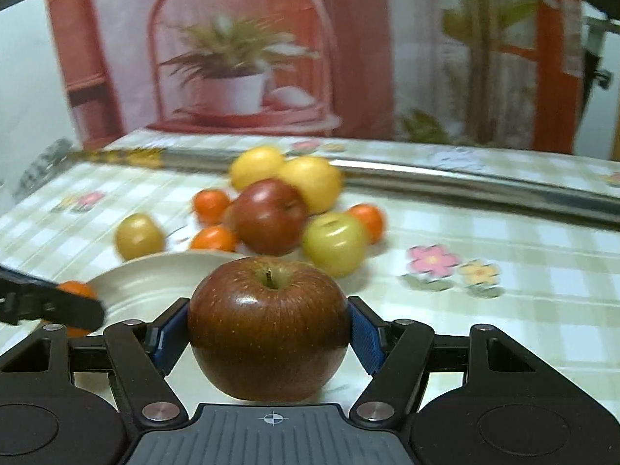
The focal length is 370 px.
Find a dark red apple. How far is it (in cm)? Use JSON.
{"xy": [268, 321], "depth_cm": 11.3}
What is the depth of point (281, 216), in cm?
27.2
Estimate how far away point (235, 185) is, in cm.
36.3
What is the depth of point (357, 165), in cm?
36.1
